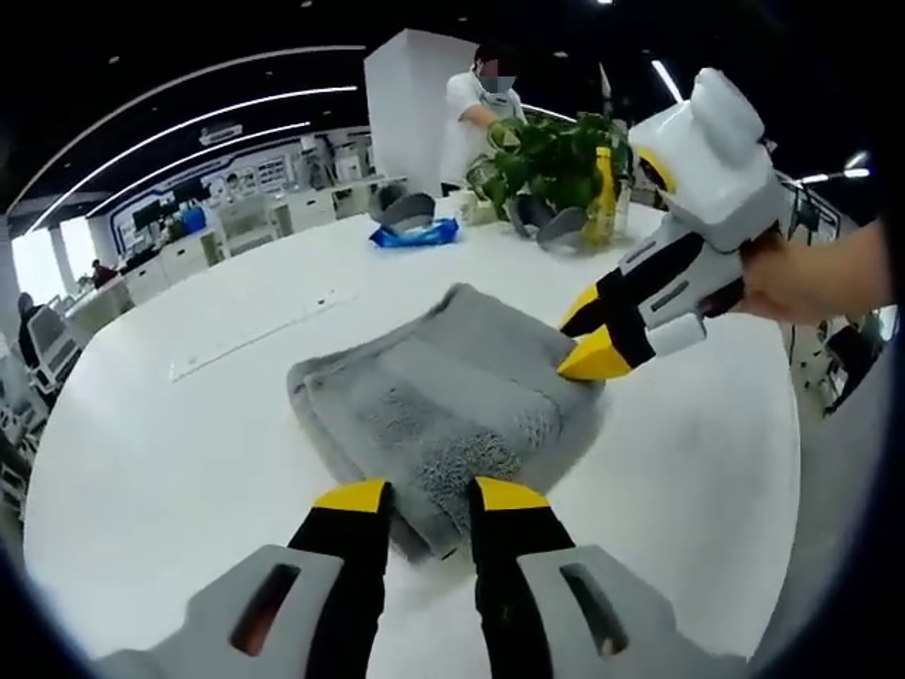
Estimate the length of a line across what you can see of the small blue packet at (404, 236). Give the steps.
Real size ≈ 16.8 cm
Edge pixels: (372, 241), (457, 229)
Size in the image = √((457 - 372)² + (241 - 229)²) = 86 px
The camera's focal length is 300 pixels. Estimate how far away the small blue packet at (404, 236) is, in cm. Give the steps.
Depth = focal length × real size / size in the image = 300 × 16.8 / 86 = 58.6 cm
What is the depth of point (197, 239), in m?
1.68
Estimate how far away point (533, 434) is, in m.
0.14
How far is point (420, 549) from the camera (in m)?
0.11
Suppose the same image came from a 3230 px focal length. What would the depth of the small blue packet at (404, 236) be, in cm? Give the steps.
Depth = focal length × real size / size in the image = 3230 × 16.8 / 86 = 631.0 cm
